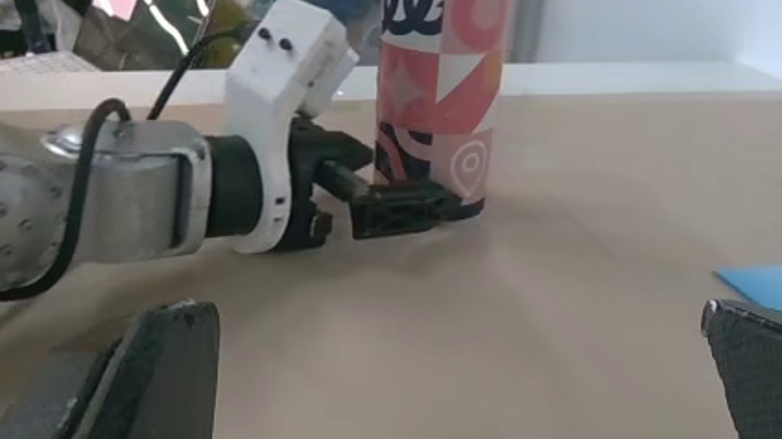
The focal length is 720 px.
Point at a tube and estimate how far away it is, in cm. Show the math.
Position in the image: (445, 56)
Edges: (381, 61), (502, 69)
Apparent size = √((502 - 381)² + (69 - 61)²) = 121 px
Actual size ≈ 6.5 cm
Depth = focal length × actual size / apparent size = 720 × 6.5 / 121 = 38.7 cm
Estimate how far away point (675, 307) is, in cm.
34.1
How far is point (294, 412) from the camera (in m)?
0.262
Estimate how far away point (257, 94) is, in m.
0.339
